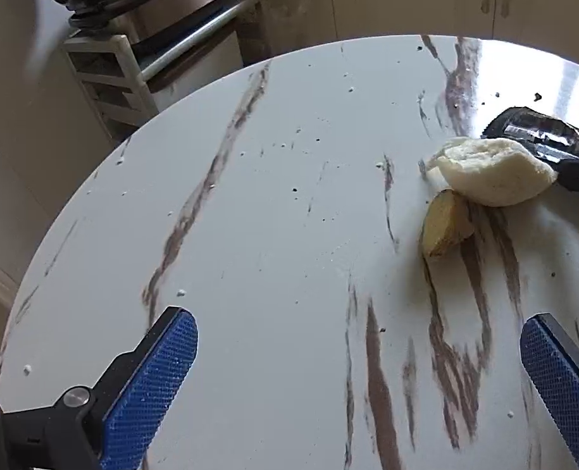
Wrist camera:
Kindly provide the distance between the surface at [405, 63] and the surface at [230, 409].

About 308 millimeters

Which sits in front relative to the camera, the surface at [230, 409] or the surface at [562, 354]?

The surface at [562, 354]

camera to the surface at [406, 305] distance pls

About 195 millimeters

Find the real distance, not the image one, between the surface at [95, 59] and the surface at [175, 432].

About 862 millimeters

I'd like to know the distance between the surface at [406, 305] and the surface at [535, 203].

About 105 millimeters

What's the distance from my viewpoint to the surface at [95, 59]?

About 777 millimeters

